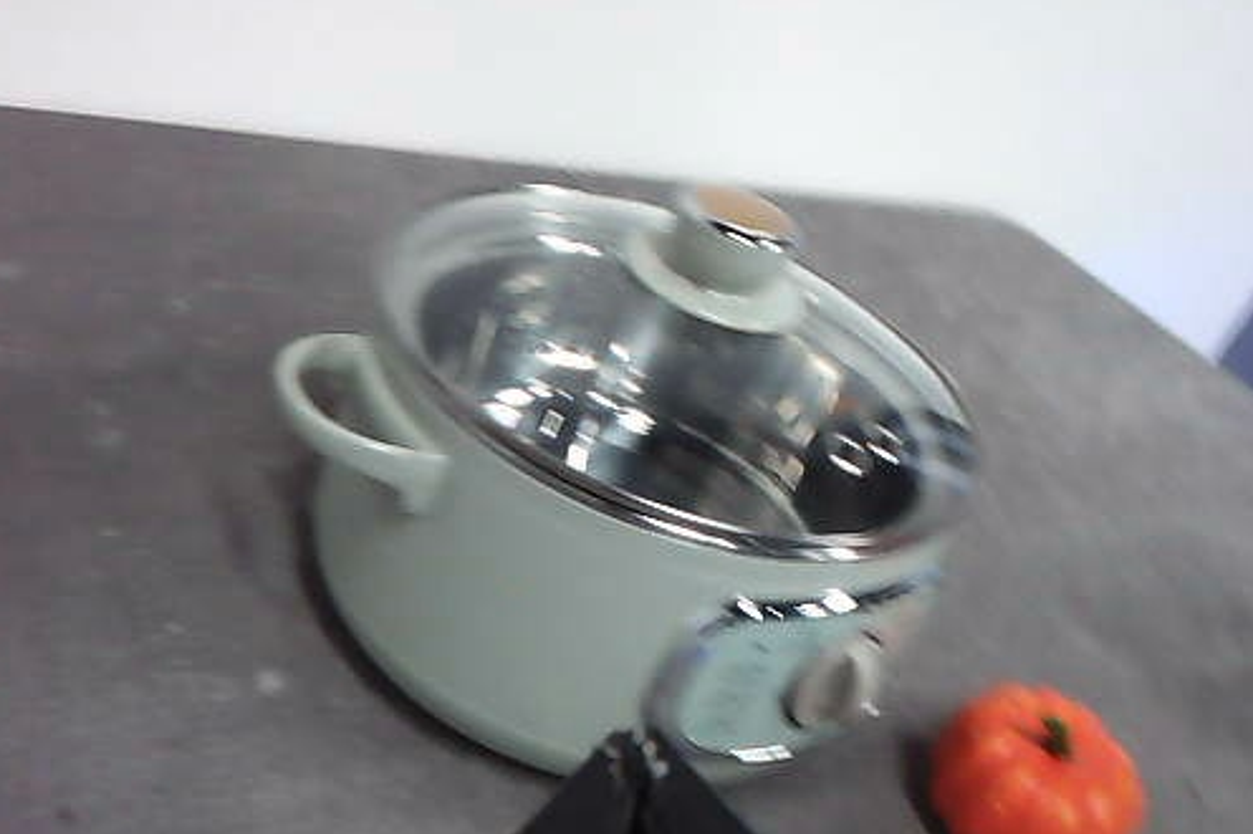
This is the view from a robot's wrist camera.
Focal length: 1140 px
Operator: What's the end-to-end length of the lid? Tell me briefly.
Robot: I'd guess 24.0 centimetres.
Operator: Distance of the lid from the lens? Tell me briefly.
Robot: The depth is 45.9 centimetres.
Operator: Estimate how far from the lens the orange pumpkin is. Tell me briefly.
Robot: 44.4 centimetres or so.
